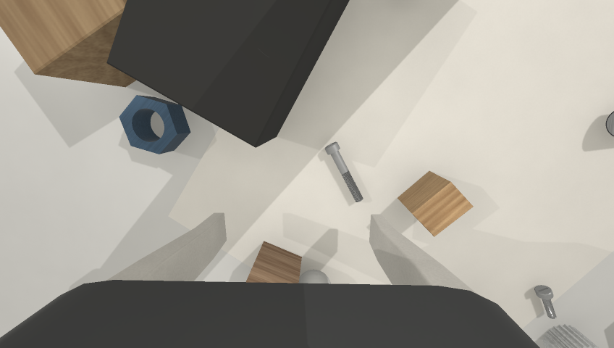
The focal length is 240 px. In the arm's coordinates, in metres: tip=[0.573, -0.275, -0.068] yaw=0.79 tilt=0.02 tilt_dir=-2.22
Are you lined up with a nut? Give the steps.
Nut: at (143, 130)
Going straight down, the gripper lands at: (300, 208)
Error right in the picture ≈ -0.103 m
Error up in the picture ≈ 0.057 m
Picture right, in the arm's axes = (cos(yaw), sin(yaw)) = (cos(0.79), sin(0.79)) = (0.704, 0.710)
Picture up, in the arm's axes = (-sin(yaw), cos(yaw)) = (-0.710, 0.704)
Move = error right × picture right + error up × picture up = -0.103 × (0.704, 0.710) + 0.057 × (-0.710, 0.704) = (-0.113, -0.033) m
Goal = tip + move = (0.573, -0.275) + (-0.113, -0.033) = (0.460, -0.308) m
Distance to move = √((-0.113)² + (-0.033)²) = 0.118 m
Lined up (within 0.02 m)? 0.118 ≥ 0.02, so no
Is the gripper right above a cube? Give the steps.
Cube: at (275, 265)
Going straight down, the gripper lands at: (300, 208)
Error right in the picture ≈ -0.016 m
Error up in the picture ≈ -0.032 m
Picture right, in the arm's axes = (cos(yaw), sin(yaw)) = (cos(0.79), sin(0.79)) = (0.704, 0.710)
Picture up, in the arm's axes = (-sin(yaw), cos(yaw)) = (-0.710, 0.704)
Move = error right × picture right + error up × picture up = -0.016 × (0.704, 0.710) + (-0.032) × (-0.710, 0.704) = (0.011, -0.034) m
Goal = tip + move = (0.573, -0.275) + (0.011, -0.034) = (0.584, -0.309) m
Distance to move = √(0.011² + (-0.034)²) = 0.036 m
Lined up (within 0.02 m)? 0.036 ≥ 0.02, so no
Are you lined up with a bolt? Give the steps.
Bolt: at (344, 170)
Going straight down, the gripper lands at: (300, 208)
Error right in the picture ≈ 0.029 m
Error up in the picture ≈ 0.030 m
Picture right, in the arm's axes = (cos(yaw), sin(yaw)) = (cos(0.79), sin(0.79)) = (0.704, 0.710)
Picture up, in the arm's axes = (-sin(yaw), cos(yaw)) = (-0.710, 0.704)
Move = error right × picture right + error up × picture up = 0.029 × (0.704, 0.710) + 0.030 × (-0.710, 0.704) = (-0.001, 0.042) m
Goal = tip + move = (0.573, -0.275) + (-0.001, 0.042) = (0.572, -0.233) m
Distance to move = √((-0.001)² + 0.042²) = 0.042 m
Lined up (within 0.02 m)? 0.042 ≥ 0.02, so no
